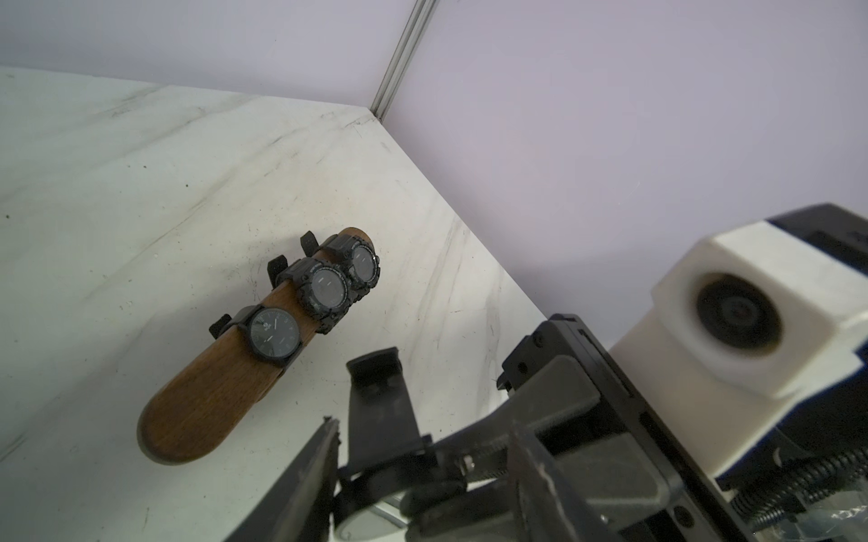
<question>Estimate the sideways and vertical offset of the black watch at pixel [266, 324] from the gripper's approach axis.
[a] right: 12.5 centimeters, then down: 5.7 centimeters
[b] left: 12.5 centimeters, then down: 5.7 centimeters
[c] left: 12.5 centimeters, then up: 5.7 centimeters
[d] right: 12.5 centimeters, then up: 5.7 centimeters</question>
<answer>[b] left: 12.5 centimeters, then down: 5.7 centimeters</answer>
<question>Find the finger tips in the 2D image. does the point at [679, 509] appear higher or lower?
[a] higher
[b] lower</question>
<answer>[b] lower</answer>
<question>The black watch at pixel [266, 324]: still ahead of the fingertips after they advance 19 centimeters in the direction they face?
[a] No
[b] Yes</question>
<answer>[a] No</answer>
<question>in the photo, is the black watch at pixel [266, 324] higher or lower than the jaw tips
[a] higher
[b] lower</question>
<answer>[a] higher</answer>
